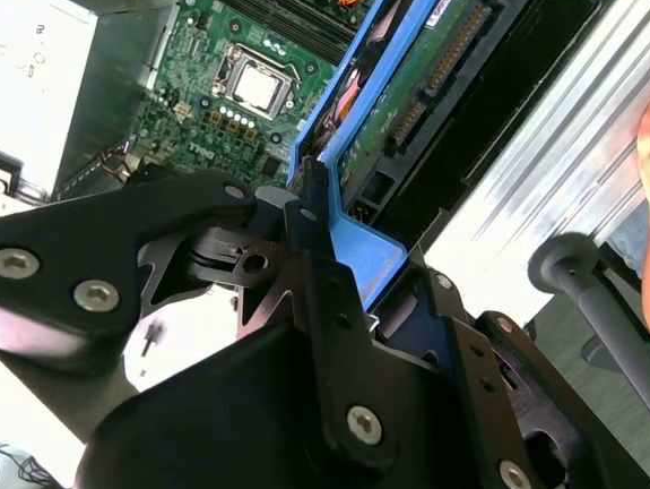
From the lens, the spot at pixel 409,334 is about 0.12 m away.
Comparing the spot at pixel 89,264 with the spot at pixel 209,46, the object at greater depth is the spot at pixel 209,46.
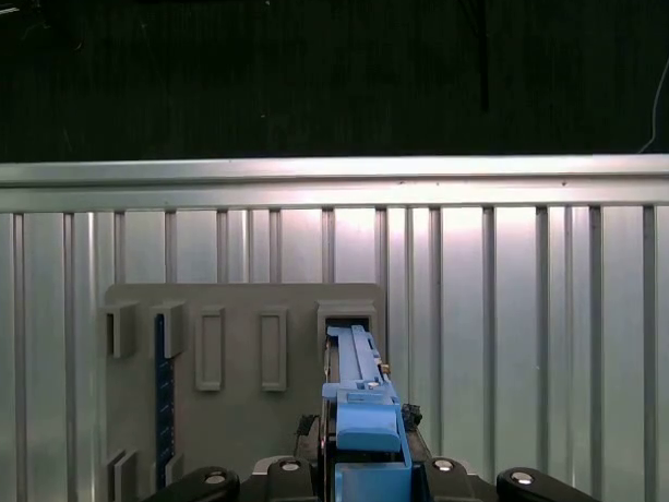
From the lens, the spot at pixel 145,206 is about 0.32 m away.
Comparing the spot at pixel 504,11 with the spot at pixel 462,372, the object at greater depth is the spot at pixel 504,11.
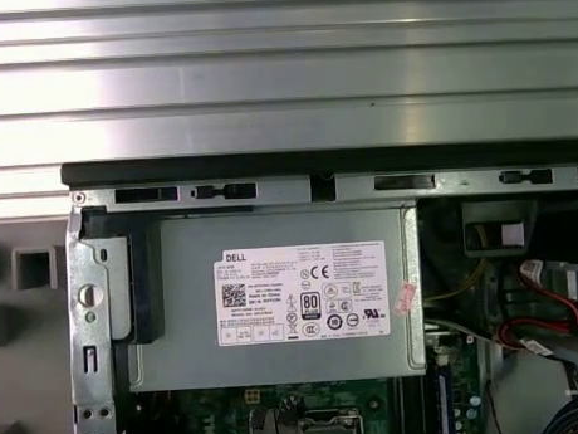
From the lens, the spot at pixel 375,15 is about 0.40 m away.
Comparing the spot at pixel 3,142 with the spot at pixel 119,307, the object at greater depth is the spot at pixel 3,142.
